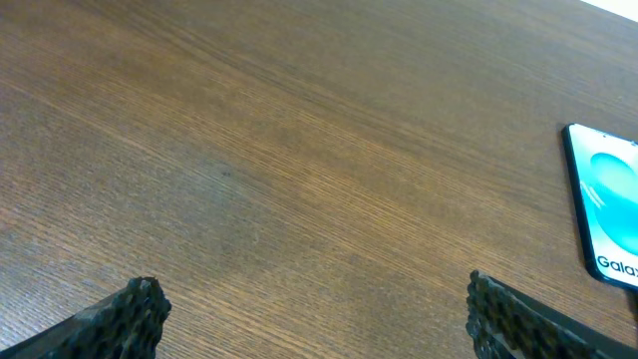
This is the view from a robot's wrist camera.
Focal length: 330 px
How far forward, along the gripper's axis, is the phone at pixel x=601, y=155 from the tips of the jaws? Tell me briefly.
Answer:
The phone: 8.0 in.
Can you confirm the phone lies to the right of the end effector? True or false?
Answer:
true
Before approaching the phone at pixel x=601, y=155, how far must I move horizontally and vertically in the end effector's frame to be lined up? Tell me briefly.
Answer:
It's 10.2 in right and 1.4 in down.
